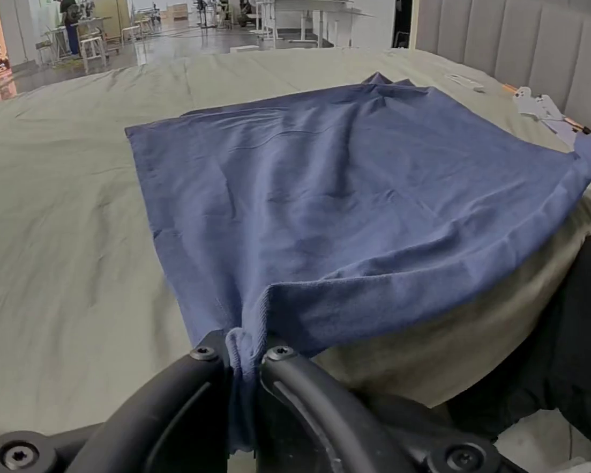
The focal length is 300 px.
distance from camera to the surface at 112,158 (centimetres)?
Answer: 34.9 centimetres
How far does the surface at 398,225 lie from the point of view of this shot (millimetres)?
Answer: 255 millimetres
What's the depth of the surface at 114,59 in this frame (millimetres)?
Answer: 3608 millimetres
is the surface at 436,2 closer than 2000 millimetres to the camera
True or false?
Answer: true
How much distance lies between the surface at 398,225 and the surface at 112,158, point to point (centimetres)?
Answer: 35.9 centimetres
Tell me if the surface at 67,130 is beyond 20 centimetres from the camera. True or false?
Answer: true
